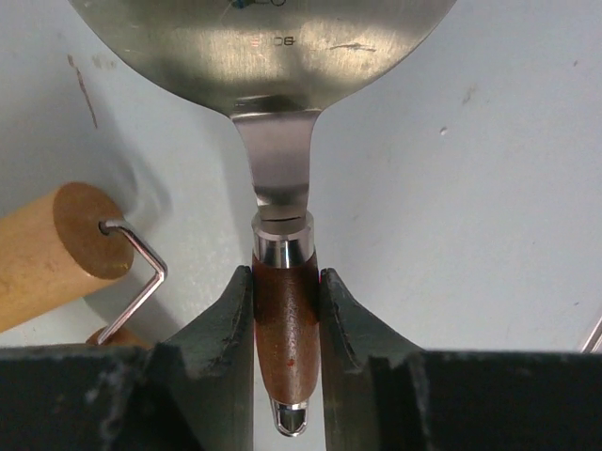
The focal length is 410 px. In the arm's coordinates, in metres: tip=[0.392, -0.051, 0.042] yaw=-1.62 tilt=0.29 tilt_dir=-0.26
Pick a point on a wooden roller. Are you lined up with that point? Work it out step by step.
Wooden roller: pixel (39, 258)
Where the gripper would land: (289, 274)
Gap right in the picture ≈ -0.083 m
Gap up in the picture ≈ 0.016 m
Picture right, in the arm's axes = (cos(yaw), sin(yaw)) = (cos(-1.62), sin(-1.62)) = (-0.049, -0.999)
Picture up, in the arm's axes = (-sin(yaw), cos(yaw)) = (0.999, -0.049)
Move = gap right · picture right + gap up · picture up = -0.083 · (-0.049, -0.999) + 0.016 · (0.999, -0.049) = (0.020, 0.082) m
Target = tip + move = (0.392, -0.051) + (0.020, 0.082) = (0.412, 0.031) m
Distance to move = √(0.020² + 0.082²) = 0.084 m
Lined up (within 0.02 m)? 0.084 ≥ 0.02, so no
